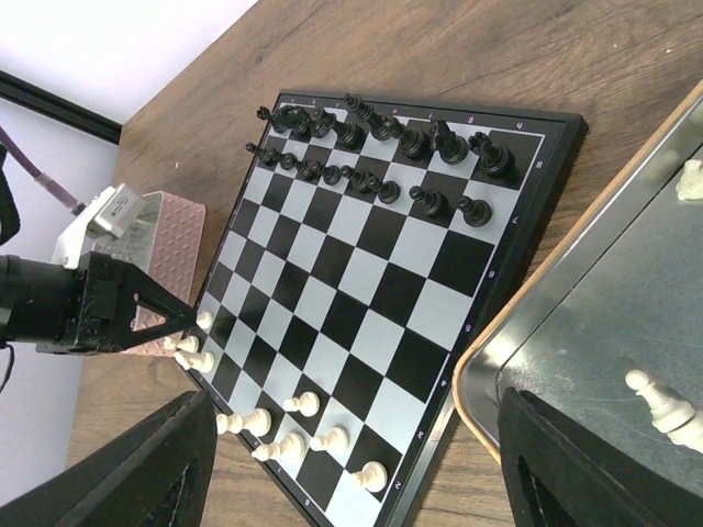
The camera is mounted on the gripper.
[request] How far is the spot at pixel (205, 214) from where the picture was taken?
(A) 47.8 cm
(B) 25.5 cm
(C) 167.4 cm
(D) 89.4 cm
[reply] (A)
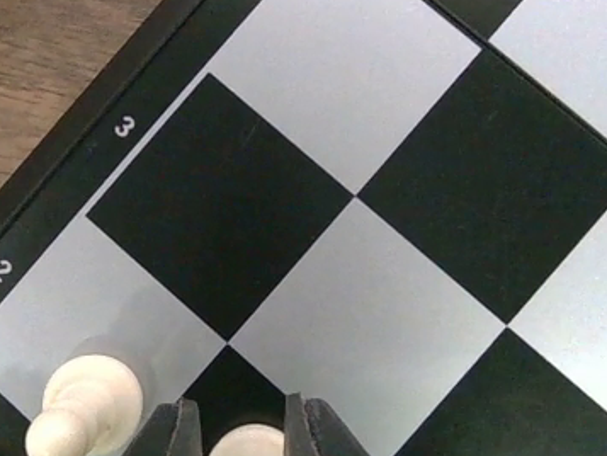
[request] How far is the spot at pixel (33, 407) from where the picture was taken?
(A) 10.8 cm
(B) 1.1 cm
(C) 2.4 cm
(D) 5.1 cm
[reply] (A)
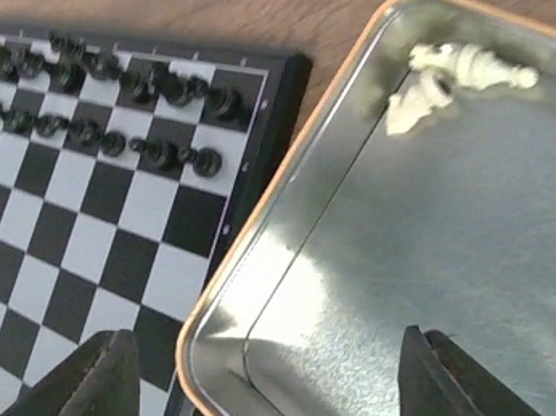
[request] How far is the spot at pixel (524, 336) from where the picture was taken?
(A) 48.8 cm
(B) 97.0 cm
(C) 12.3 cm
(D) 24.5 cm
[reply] (D)
